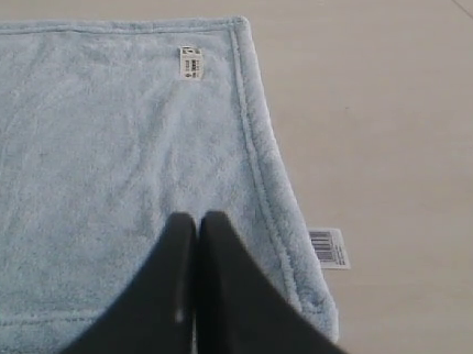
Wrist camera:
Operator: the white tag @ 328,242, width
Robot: approximately 2 centimetres
